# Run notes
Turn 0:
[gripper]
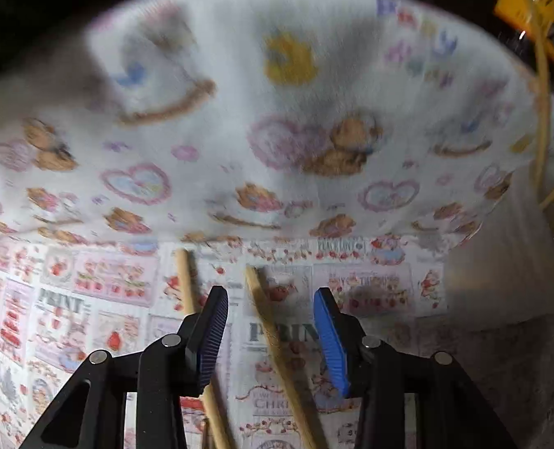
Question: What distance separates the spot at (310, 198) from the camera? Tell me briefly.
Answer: The depth of the spot at (310, 198) is 0.126 metres.

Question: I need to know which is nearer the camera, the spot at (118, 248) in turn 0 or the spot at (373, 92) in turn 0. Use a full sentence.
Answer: Between the spot at (118, 248) in turn 0 and the spot at (373, 92) in turn 0, the one closer to the camera is the spot at (373, 92) in turn 0.

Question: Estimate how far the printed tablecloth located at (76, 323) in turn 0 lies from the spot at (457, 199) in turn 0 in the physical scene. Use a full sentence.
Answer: The segment joining the spot at (457, 199) in turn 0 and the printed tablecloth located at (76, 323) in turn 0 has a length of 0.272 metres.

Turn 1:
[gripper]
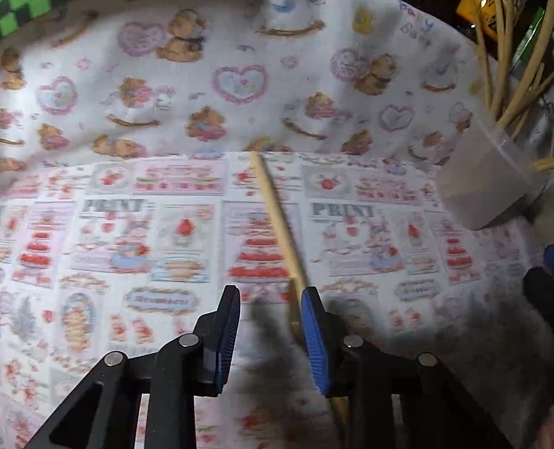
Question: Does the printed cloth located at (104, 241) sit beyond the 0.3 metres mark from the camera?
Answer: nope

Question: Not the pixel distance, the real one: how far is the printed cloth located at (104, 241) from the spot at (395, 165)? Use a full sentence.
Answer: The straight-line distance between the printed cloth located at (104, 241) and the spot at (395, 165) is 0.259 metres.

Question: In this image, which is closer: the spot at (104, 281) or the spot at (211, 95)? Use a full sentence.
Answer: Between the spot at (211, 95) and the spot at (104, 281), the nearer to the camera turns out to be the spot at (104, 281).

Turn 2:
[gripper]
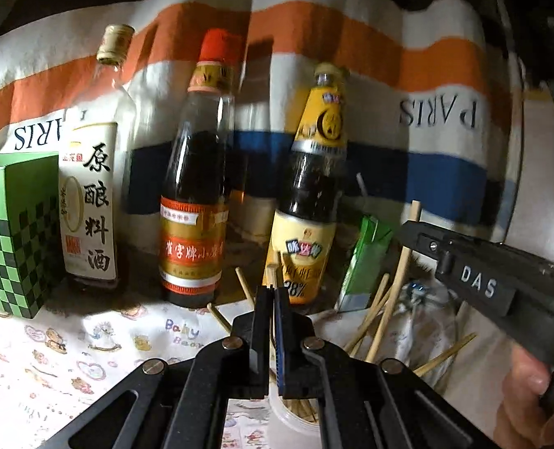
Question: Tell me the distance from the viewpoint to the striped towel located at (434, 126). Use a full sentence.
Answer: The striped towel located at (434, 126) has a depth from the camera of 0.222 metres.

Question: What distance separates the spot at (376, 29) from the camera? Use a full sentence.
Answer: From the lens, the spot at (376, 29) is about 0.206 metres away.

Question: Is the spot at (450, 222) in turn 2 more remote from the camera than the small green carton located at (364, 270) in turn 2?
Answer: nope

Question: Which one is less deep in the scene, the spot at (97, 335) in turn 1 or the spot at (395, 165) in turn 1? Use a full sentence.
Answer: The nearer to the camera, of the spot at (97, 335) in turn 1 and the spot at (395, 165) in turn 1, is the spot at (97, 335) in turn 1.

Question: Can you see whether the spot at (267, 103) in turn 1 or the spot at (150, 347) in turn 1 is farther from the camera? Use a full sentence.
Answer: Checking the spot at (267, 103) in turn 1 against the spot at (150, 347) in turn 1, the farther from the camera turns out to be the spot at (267, 103) in turn 1.

